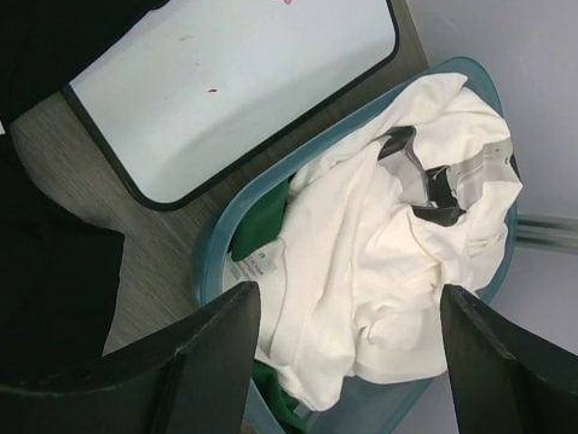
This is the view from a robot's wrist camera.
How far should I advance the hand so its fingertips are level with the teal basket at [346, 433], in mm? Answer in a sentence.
The remaining forward travel before the fingers are even with the teal basket at [346, 433] is 42 mm.
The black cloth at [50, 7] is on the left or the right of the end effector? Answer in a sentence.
To bring the tool in line with the black cloth at [50, 7], nudge it left.
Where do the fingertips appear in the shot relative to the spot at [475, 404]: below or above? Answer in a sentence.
The fingertips appear above the spot at [475, 404] in the shot.
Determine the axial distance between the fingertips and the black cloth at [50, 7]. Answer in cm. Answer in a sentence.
Along the tool axis, the black cloth at [50, 7] sits beyond the tool tip by 16.3 cm.
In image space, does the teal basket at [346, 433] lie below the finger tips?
Yes.
